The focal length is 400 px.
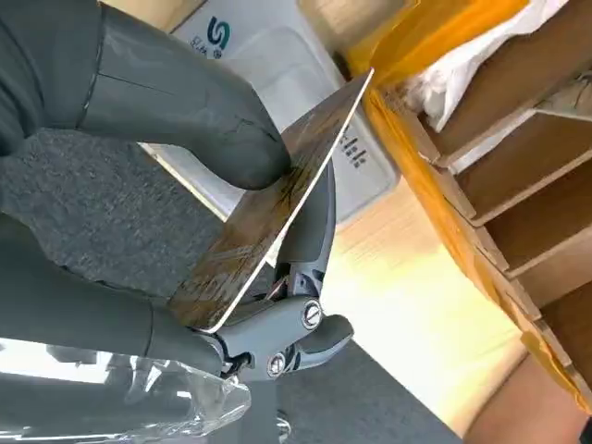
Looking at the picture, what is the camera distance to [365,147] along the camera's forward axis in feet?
0.645

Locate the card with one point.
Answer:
[275, 209]

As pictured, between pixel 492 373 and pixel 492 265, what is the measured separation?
288 mm

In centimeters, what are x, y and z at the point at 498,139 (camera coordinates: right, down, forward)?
(8.2, -3.4, 16.8)

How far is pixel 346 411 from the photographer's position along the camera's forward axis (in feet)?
5.858

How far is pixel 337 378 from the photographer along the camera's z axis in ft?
5.344

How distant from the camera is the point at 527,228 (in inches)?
6.43

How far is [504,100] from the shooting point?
14.7cm

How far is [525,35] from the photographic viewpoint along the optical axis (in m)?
0.160

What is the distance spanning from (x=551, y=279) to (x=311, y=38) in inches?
6.60

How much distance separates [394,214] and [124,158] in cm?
84.4

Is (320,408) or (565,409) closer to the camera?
(565,409)

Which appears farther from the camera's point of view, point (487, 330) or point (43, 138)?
point (43, 138)

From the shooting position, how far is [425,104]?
157mm

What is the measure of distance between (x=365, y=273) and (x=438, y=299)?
7.4 cm

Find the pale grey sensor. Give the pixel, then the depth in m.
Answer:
[288, 70], 0.185 m

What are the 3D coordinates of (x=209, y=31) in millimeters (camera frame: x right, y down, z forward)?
(-38, -82, 171)

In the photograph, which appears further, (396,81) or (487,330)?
(487,330)

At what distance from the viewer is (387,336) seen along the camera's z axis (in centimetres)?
32.8
